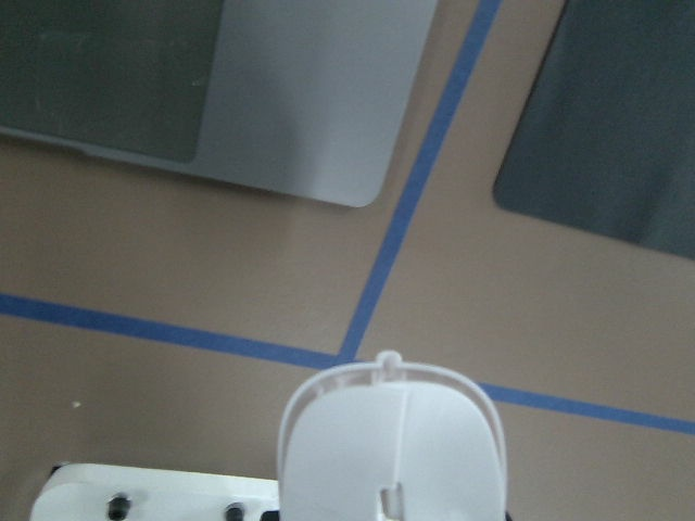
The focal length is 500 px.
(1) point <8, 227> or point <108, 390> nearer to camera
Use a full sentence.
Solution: Between point <8, 227> and point <108, 390>, the one more in the foreground is point <8, 227>.
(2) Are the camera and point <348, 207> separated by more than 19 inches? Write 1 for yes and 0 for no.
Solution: 0
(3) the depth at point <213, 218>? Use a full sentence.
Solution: The camera sees point <213, 218> at a depth of 9.9 inches.
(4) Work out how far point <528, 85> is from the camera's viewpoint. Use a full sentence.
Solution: In camera coordinates, point <528, 85> has a depth of 10.2 inches.
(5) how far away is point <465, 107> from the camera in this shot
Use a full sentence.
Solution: The distance between the lens and point <465, 107> is 10.0 inches.
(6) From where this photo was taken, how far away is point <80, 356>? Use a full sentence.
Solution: Point <80, 356> lies at roughly 10.4 inches from the camera.
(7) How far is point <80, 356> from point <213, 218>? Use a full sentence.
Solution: A string stretched from point <80, 356> to point <213, 218> would measure 4.0 inches.
